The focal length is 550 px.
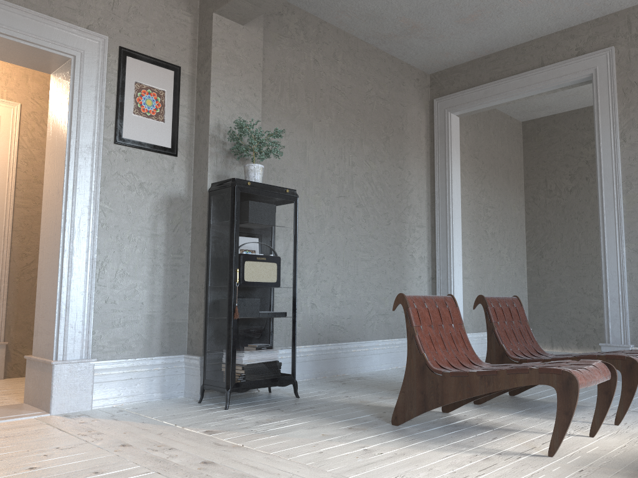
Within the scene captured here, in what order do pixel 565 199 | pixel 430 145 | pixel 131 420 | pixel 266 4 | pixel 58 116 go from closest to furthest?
1. pixel 131 420
2. pixel 58 116
3. pixel 266 4
4. pixel 430 145
5. pixel 565 199

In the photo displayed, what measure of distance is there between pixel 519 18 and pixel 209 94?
9.94ft

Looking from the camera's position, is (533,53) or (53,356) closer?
(53,356)

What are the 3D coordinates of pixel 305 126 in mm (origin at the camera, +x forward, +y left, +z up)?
(4927, 332, 1004)

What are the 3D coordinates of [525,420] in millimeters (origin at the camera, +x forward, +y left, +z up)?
(3125, -1035, -1029)

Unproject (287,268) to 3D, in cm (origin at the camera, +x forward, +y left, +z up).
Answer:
(384, 39, -21)

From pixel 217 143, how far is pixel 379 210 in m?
2.07

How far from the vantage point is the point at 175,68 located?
13.2ft

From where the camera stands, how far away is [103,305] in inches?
139

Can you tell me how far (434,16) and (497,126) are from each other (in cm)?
280

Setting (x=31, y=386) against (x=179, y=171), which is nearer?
(x=31, y=386)

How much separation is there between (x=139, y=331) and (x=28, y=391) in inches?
29.1

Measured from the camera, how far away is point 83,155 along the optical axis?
11.4 feet

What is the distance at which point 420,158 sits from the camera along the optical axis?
6185mm

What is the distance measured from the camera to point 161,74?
12.9 ft

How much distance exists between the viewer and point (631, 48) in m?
4.91

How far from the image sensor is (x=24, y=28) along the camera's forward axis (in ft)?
10.8

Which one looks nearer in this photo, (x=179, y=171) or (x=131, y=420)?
(x=131, y=420)

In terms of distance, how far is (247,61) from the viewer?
4.25 metres

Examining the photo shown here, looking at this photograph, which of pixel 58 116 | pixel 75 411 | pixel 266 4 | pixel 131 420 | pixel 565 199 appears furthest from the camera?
pixel 565 199

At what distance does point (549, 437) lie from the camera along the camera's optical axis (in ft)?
9.00

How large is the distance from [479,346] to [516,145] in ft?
9.91

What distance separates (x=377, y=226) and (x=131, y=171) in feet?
8.42
